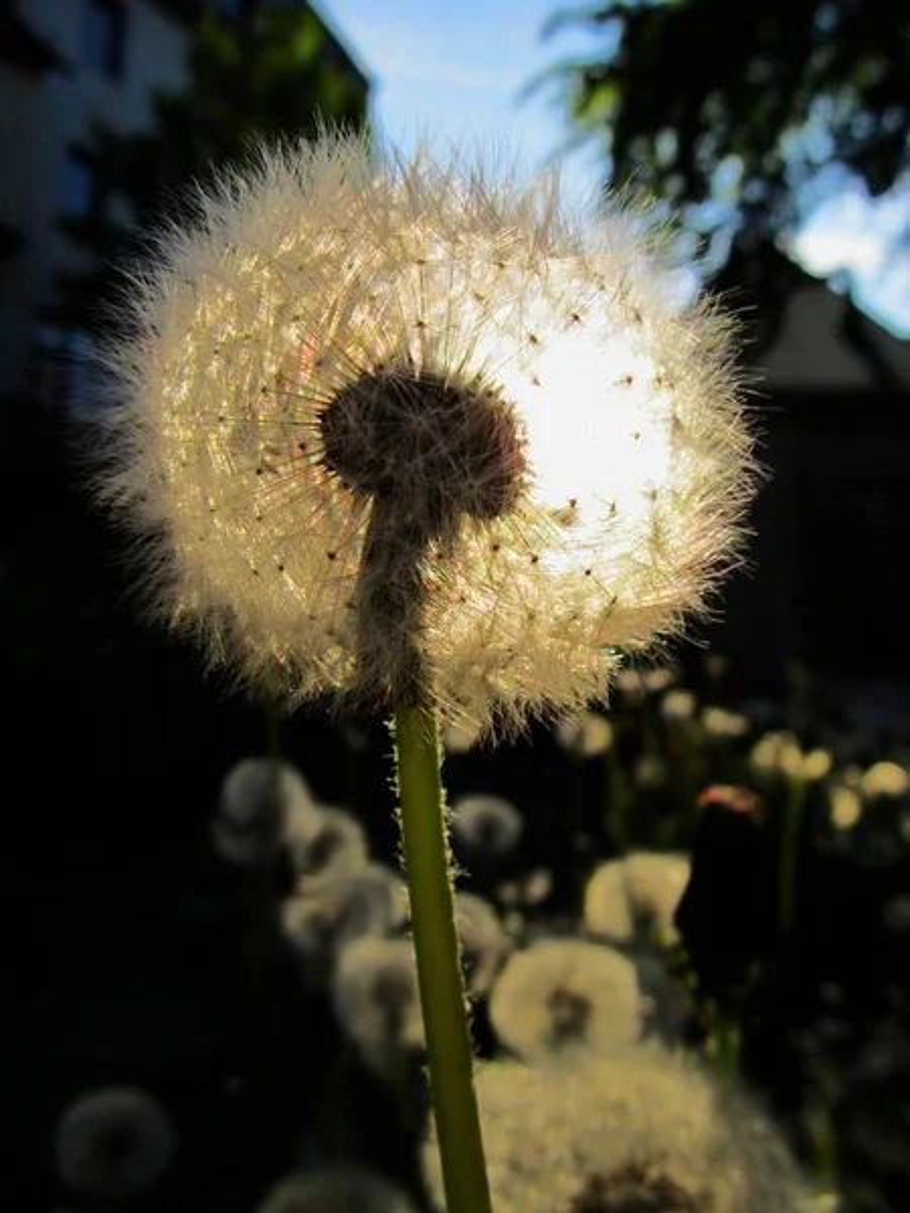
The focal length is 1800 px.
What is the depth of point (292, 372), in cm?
12.3
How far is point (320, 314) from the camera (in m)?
0.12
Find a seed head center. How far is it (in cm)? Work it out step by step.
Pixel: (425, 441)
Edge pixels: (322, 413), (524, 470)
Span in pixels = √((524 - 322)² + (470 - 413)²) = 210 px
Actual span ≈ 1.4 cm
Distance = focal length · actual span / span in pixels = 1800 · 1.4 / 210 = 12.0 cm
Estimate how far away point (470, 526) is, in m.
0.12
